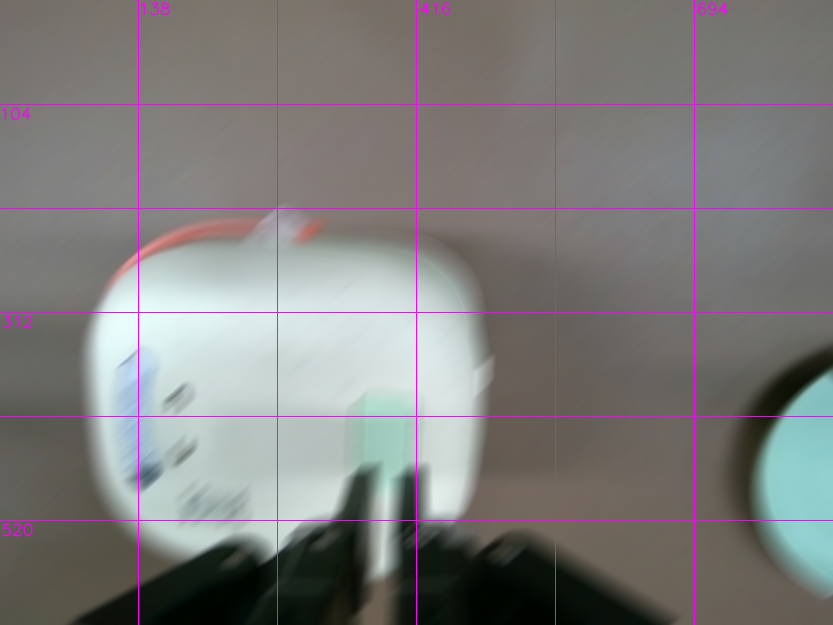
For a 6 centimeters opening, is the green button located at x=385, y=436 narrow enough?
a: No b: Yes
b
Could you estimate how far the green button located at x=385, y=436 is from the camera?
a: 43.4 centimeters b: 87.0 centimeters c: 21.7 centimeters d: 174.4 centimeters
c
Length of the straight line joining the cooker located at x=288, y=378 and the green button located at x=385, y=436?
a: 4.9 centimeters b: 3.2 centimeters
a
